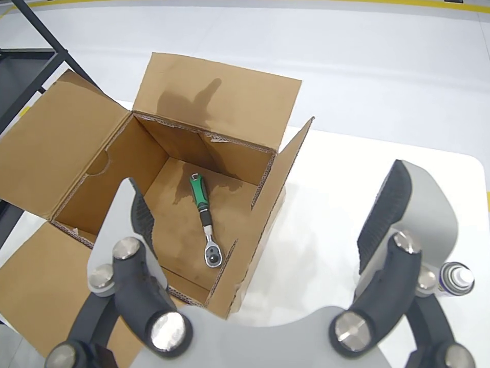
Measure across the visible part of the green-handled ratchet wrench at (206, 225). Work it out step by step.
Physical span ≈ 19.0 cm
Edge pixels: (196, 173), (215, 267)
Span in the image = √((215 - 196)² + (267 - 173)²) = 96 px
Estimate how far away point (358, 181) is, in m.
0.50
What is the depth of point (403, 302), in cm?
6.4
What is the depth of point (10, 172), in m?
0.35
